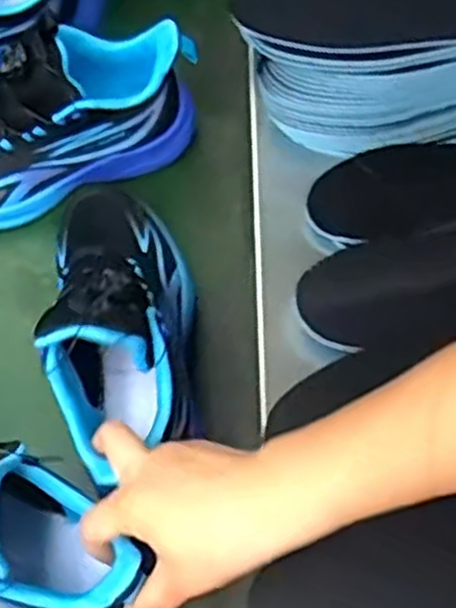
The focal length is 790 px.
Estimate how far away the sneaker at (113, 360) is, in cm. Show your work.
Edge pixels: (104, 188), (102, 495)
Physical size across the line of sight: about 19.0 cm
Size in the image = sqrt((104 - 102)^2 + (495 - 188)^2) = 307 px
Depth = focal length * physical size / size in the image = 790 * 19.0 / 307 = 48.9 cm
